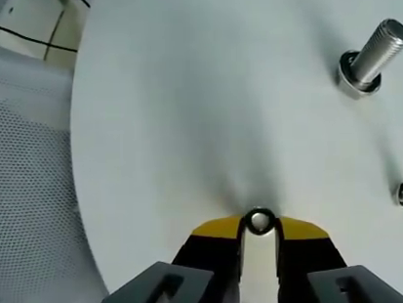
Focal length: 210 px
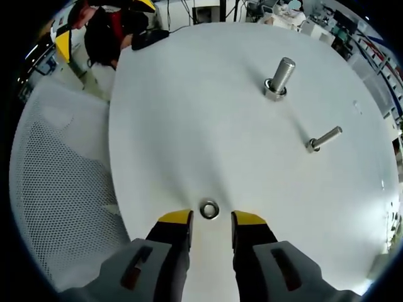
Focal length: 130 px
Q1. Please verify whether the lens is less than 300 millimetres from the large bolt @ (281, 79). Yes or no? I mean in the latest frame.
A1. Yes.

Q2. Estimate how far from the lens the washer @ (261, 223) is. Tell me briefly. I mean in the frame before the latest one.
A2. Close to 122 millimetres.

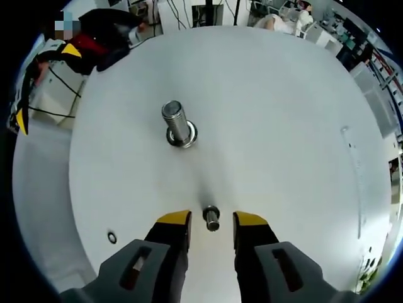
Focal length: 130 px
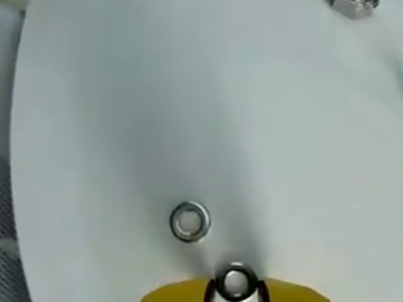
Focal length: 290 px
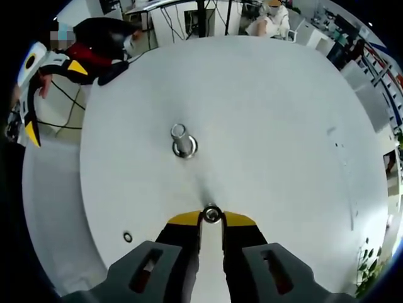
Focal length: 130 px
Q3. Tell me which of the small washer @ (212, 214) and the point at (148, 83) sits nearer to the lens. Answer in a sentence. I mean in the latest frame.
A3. Pretty sure it's the small washer @ (212, 214).

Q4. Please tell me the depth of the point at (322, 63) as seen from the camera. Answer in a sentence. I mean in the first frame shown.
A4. I'd say 127 millimetres.

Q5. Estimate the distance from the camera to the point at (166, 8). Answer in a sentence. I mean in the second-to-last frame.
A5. It's about 179 millimetres away.

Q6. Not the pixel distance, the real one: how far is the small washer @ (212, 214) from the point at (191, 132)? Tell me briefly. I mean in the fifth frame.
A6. Somewhere around 138 millimetres.

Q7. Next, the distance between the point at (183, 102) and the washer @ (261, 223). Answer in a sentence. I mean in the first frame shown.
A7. My estimate is 99 millimetres.

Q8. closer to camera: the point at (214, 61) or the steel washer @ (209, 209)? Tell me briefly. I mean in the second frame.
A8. Looks like the steel washer @ (209, 209).

